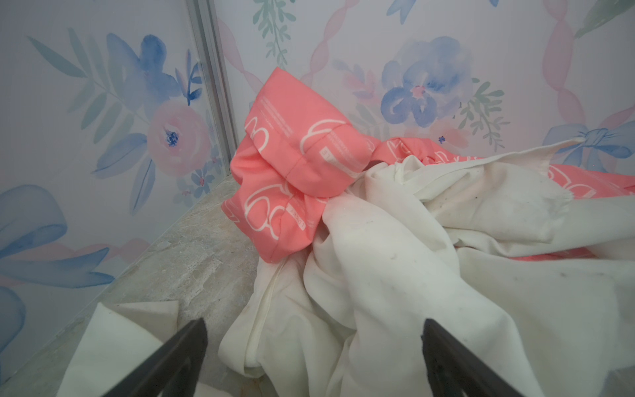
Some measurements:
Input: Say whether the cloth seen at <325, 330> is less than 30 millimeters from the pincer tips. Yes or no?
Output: no
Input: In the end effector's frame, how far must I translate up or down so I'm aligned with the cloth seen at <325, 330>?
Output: down: 52 millimeters
